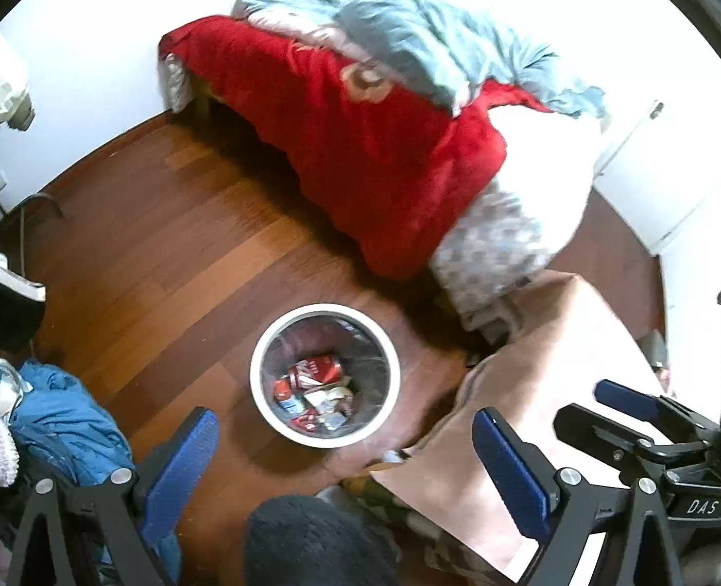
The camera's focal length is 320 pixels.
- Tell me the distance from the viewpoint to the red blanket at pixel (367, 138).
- 65.5 centimeters.
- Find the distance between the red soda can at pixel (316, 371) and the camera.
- 63.7 centimeters.
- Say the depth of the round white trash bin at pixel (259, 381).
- 46.7 centimeters.
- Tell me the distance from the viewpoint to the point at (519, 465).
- 7.4 centimeters.
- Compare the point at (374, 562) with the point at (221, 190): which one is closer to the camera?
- The point at (374, 562).
